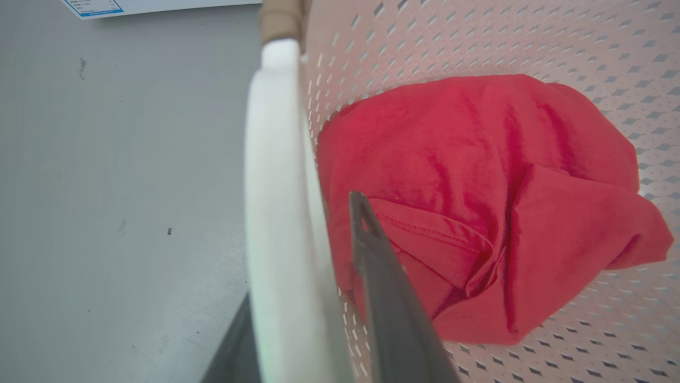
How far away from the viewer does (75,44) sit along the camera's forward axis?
1.462 ft

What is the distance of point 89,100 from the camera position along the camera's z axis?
0.430 metres

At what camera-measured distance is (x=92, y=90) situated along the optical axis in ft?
1.424

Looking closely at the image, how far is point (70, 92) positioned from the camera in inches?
16.94

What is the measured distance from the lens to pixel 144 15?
47.4 centimetres

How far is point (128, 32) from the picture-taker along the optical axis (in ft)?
1.514

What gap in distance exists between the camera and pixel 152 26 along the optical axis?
0.469 m
